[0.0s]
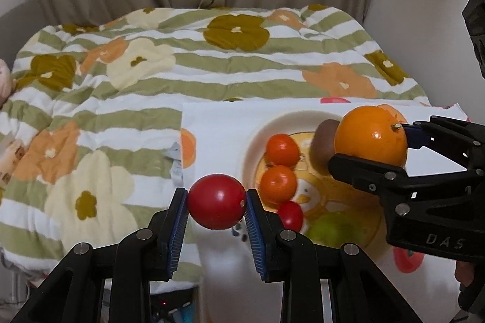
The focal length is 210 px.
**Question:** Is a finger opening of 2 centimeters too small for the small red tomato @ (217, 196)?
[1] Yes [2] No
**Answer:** [1]

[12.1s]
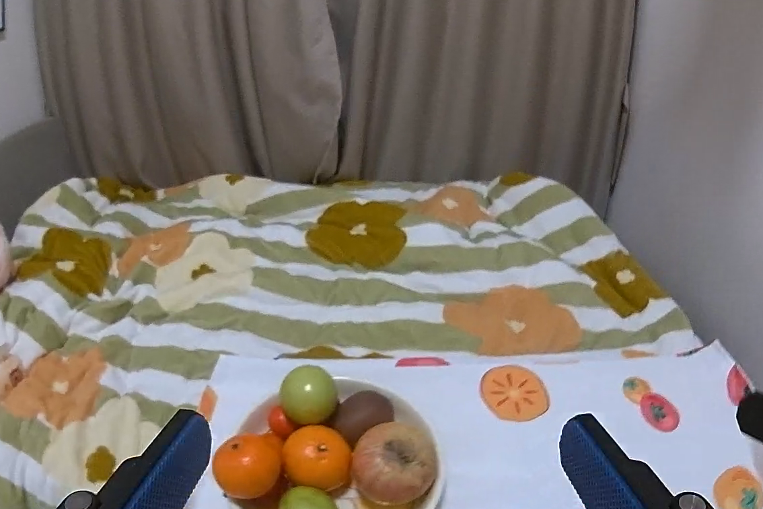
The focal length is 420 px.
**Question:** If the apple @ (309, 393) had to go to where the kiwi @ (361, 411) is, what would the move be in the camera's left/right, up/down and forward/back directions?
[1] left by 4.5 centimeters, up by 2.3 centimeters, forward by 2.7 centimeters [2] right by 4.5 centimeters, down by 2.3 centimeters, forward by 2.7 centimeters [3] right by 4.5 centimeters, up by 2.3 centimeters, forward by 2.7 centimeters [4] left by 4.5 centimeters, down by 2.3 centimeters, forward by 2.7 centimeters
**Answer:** [2]

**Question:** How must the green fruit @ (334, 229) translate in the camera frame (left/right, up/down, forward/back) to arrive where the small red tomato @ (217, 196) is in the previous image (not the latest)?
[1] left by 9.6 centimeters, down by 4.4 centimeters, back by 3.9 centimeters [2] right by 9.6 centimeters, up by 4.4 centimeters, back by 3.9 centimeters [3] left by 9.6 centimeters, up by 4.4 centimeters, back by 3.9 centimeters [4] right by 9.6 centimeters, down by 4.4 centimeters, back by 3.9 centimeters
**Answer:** [3]

